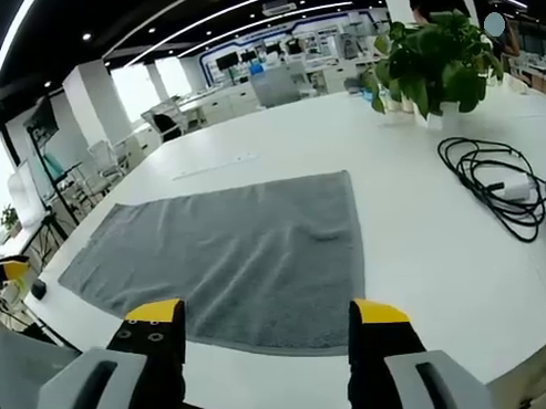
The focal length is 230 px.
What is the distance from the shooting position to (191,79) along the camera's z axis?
556.4 cm

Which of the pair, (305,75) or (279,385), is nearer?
(279,385)

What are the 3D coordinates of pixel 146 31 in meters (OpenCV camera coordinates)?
(-2.724, -3.812, 3.512)

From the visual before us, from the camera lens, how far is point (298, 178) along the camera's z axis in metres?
0.475

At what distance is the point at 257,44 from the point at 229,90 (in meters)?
3.717

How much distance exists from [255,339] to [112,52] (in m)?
6.019

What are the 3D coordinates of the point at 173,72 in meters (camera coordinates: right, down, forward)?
(-2.775, -3.738, 5.399)

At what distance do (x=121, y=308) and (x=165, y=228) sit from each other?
21.1 centimetres

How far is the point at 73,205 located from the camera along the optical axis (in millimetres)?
1787

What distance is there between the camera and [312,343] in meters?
0.208

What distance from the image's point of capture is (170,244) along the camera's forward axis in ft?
1.367

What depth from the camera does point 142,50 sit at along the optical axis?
167.38 inches

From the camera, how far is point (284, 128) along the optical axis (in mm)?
770

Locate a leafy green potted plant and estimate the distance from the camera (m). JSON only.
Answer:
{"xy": [432, 58], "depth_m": 0.320}

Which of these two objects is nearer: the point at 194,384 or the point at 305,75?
the point at 194,384

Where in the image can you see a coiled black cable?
[493, 179]

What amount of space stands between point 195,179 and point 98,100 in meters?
4.490

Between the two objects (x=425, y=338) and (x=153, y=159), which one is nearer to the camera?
(x=425, y=338)

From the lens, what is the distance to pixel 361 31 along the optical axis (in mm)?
4608
